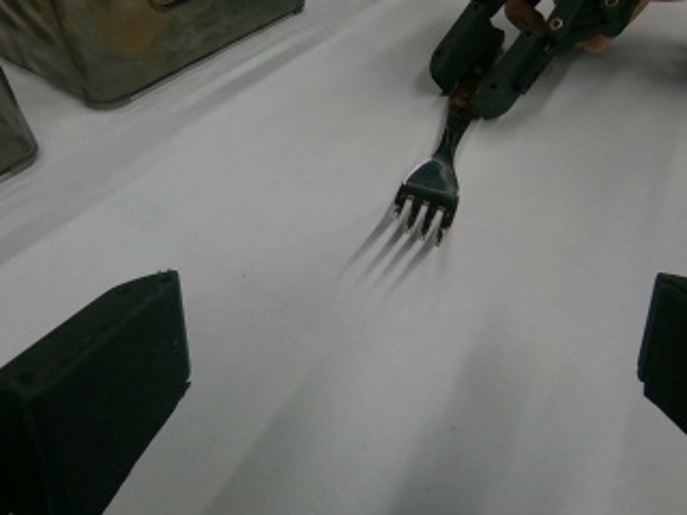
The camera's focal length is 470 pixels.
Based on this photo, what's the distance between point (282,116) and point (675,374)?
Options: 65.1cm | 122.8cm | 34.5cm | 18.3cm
18.3cm
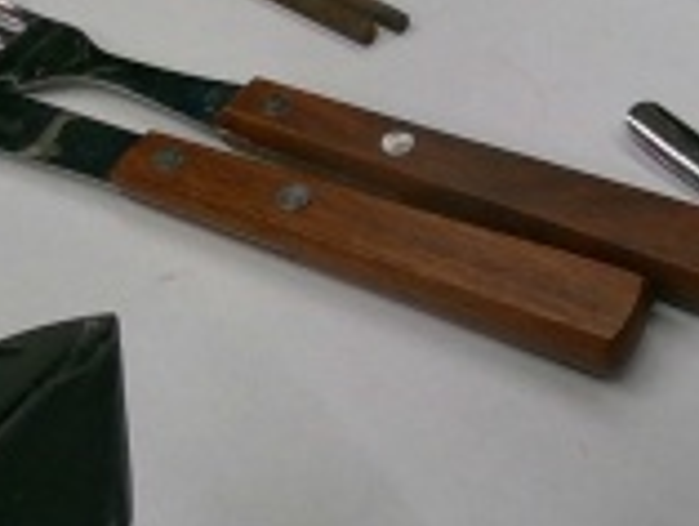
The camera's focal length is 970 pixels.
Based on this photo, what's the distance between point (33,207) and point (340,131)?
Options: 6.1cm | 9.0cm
6.1cm
